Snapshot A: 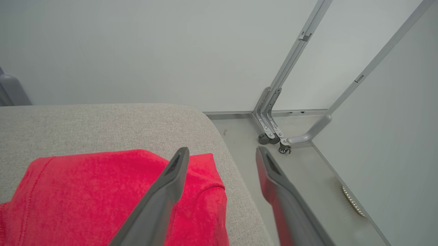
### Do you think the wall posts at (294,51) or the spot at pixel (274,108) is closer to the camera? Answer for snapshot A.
The wall posts at (294,51)

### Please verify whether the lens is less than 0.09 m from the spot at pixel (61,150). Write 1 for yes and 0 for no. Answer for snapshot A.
0

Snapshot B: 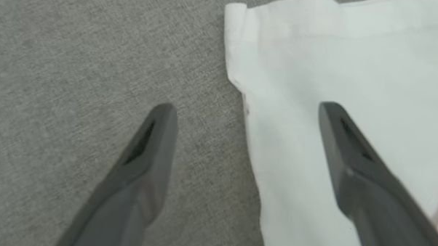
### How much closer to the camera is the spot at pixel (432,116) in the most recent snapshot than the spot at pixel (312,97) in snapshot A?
0.926 m

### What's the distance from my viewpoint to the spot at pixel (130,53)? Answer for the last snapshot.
0.154 m

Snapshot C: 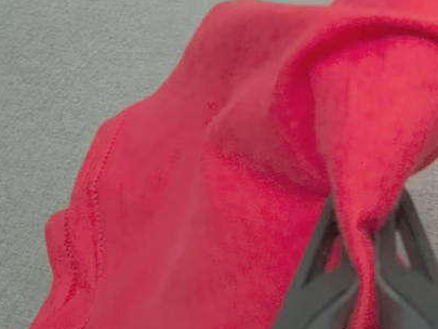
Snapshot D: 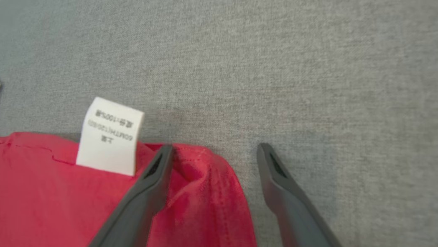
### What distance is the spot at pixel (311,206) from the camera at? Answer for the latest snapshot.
0.069 m

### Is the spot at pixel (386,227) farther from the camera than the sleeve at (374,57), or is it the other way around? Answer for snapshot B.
The sleeve at (374,57)

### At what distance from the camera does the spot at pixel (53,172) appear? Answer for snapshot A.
0.154 m

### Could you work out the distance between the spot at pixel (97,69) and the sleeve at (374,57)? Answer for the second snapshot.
0.118 m

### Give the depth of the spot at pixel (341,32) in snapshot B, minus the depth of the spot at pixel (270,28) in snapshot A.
-0.468 m

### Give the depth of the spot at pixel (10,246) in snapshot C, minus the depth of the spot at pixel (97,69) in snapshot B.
0.129 m

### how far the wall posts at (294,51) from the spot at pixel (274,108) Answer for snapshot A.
0.346 m

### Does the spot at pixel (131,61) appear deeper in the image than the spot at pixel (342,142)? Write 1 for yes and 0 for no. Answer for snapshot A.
0

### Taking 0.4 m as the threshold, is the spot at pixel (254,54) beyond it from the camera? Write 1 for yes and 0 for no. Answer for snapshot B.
0

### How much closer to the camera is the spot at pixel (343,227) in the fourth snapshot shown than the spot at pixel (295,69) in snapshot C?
0.021 m

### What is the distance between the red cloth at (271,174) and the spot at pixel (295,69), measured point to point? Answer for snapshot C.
0.031 m

